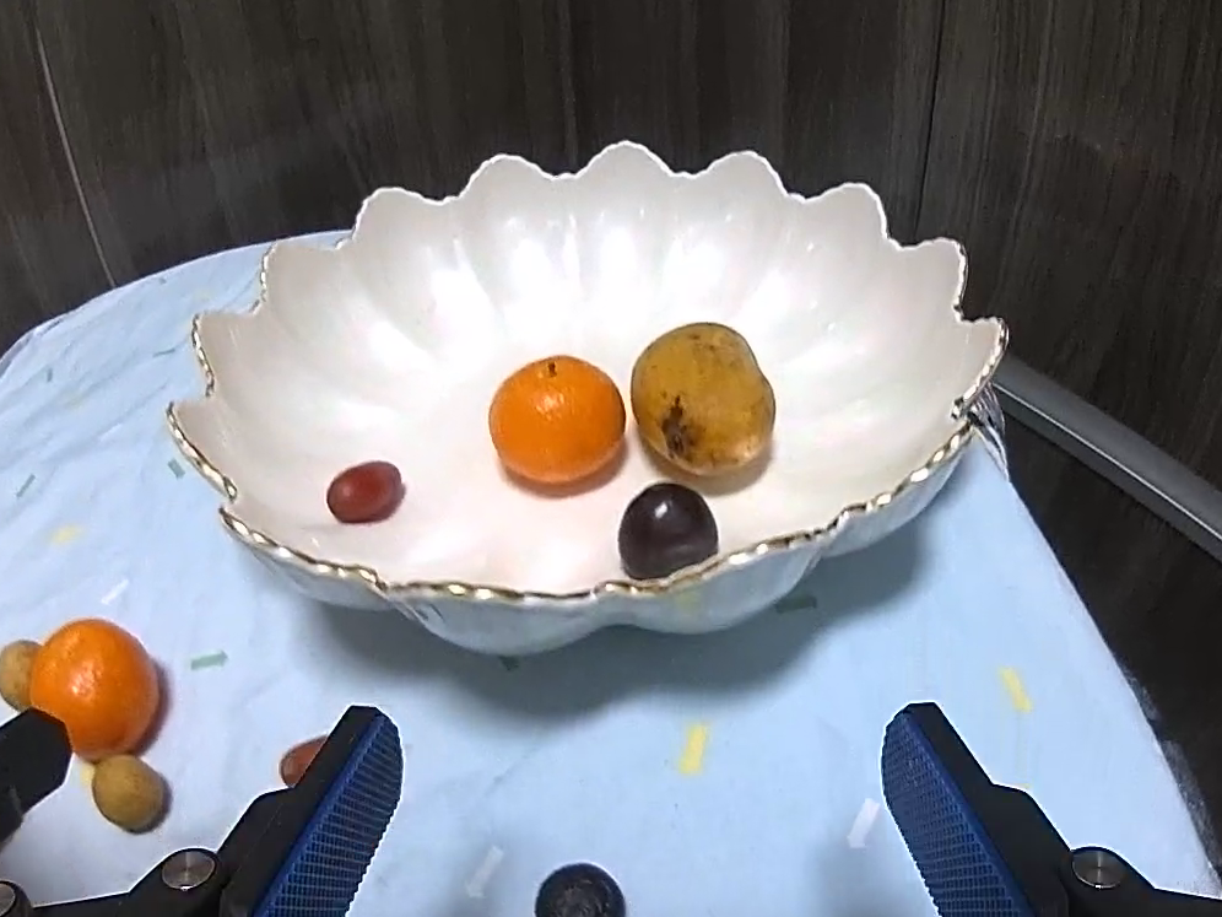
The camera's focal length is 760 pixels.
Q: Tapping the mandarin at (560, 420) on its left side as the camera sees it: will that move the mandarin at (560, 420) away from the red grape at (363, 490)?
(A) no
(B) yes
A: (B)
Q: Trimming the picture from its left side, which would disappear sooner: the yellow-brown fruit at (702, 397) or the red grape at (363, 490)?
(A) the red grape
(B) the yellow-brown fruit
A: (A)
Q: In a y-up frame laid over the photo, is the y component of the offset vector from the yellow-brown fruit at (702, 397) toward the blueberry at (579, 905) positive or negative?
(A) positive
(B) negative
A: (B)
